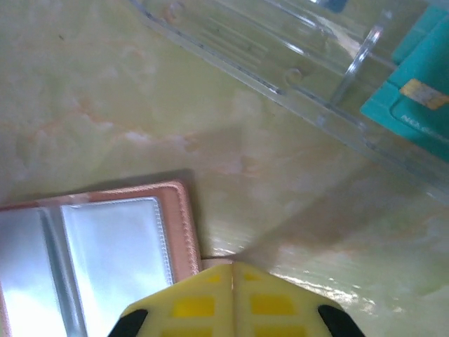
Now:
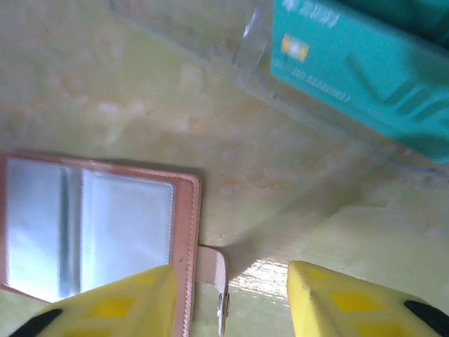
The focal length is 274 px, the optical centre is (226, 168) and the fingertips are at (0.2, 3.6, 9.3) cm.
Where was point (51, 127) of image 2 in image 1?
[68, 155]
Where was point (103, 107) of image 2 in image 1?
[132, 137]
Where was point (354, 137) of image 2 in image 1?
out of view
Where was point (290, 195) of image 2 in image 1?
[373, 263]
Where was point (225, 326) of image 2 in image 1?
out of view
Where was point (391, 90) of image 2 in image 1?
out of view
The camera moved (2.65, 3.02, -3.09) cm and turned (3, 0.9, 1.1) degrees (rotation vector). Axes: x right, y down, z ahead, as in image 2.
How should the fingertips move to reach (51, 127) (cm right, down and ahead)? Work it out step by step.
Same point in image 1: (68, 155)
Lens distortion: small
With the camera's turn undone = (68, 155) rotated by (-3, -0.9, -1.1) degrees = (62, 172)
Parallax in y = 172 - 127 = 45 px
Pixels from centre = 172 - 168 = 4 px
Depth = (focal length * move down - pixels from centre * move ahead) / parallax = (274 * 3.02 - 4 * (-3.09)) / 45 = (827.48 - (-12.36)) / 45 = 839.84 / 45 = 18.7 cm
Right of the camera ~ -12.1 cm
Down from the camera ~ -2.9 cm
Offset = (right, down, depth) - fingertips = (-12.1, -2.9, 18.7) - (0.2, 3.6, 9.3) = (-12.3, -6.5, 9.4) cm
If I closed now, would that point be between the fingertips? no
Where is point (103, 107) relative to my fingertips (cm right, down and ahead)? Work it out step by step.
Same point in image 1: (132, 137)
Lens distortion: small
With the camera's turn undone = (132, 137) rotated by (-3, -0.9, -1.1) degrees = (127, 153)
Parallax in y = 153 - 107 = 46 px
Pixels from centre = 153 - 168 = -15 px
Depth = (focal length * move down - pixels from centre * move ahead) / parallax = (274 * 3.02 - (-15) * (-3.09)) / 46 = (827.48 - 46.35) / 46 = 781.13 / 46 = 17.0 cm
Right of the camera = (x - centre x) * depth / focal length = (103 - 226) * 17.0 / 274 = -7.6 cm
Down from the camera = (y - centre y) * depth / focal length = (107 - 168) * 17.0 / 274 = -3.8 cm
Offset = (right, down, depth) - fingertips = (-7.6, -3.8, 17.0) - (0.2, 3.6, 9.3) = (-7.8, -7.4, 7.7) cm
If I closed now, would that point be between the fingertips? no
